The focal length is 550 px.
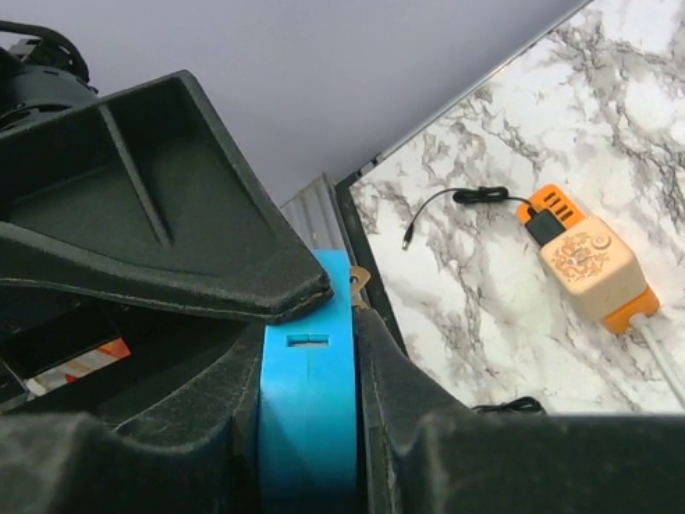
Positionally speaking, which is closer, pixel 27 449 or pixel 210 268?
pixel 27 449

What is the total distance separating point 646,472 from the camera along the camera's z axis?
3.1 cm

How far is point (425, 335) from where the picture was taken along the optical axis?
59.8cm

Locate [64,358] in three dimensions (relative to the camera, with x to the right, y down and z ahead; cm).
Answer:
(-9.5, 3.5, 18.8)

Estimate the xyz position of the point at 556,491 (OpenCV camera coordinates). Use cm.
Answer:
(1.2, 1.3, 3.1)

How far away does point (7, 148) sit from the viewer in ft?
0.418

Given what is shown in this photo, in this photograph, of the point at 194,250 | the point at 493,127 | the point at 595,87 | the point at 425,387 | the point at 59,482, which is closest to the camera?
the point at 59,482

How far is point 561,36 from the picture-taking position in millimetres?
677

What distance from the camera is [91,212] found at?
0.124 metres

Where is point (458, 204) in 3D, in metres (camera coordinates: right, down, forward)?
(0.140, -0.064, 0.657)

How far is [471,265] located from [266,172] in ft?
1.220

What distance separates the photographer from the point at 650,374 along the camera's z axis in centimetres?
44.1

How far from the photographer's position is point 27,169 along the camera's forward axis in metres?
0.130

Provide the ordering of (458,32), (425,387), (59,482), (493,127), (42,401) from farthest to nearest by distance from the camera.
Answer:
(458,32), (493,127), (42,401), (425,387), (59,482)

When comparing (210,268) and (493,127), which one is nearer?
(210,268)

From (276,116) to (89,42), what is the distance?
24.8 cm

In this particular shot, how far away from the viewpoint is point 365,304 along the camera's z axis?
0.668 meters

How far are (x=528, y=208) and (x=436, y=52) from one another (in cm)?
31.4

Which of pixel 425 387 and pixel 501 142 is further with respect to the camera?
pixel 501 142

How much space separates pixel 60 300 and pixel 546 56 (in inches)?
26.49

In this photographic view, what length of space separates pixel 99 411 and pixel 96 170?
3.03 inches

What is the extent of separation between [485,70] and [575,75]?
166 millimetres

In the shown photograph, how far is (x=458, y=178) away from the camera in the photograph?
2.219 feet
